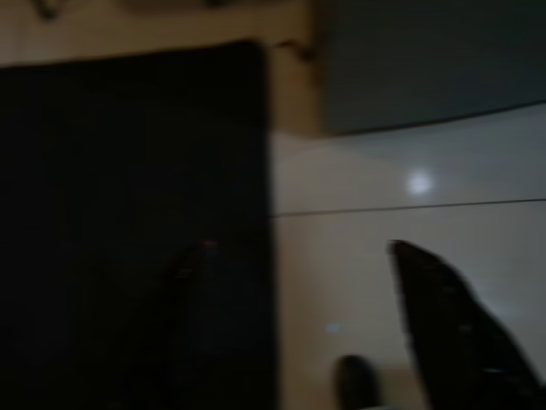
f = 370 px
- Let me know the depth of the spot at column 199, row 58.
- About 0.836 meters
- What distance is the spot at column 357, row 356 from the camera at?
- About 0.595 meters
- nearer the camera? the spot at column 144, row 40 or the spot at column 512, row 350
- The spot at column 512, row 350
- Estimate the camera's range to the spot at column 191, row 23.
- About 0.863 meters
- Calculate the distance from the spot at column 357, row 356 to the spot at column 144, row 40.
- About 0.815 meters
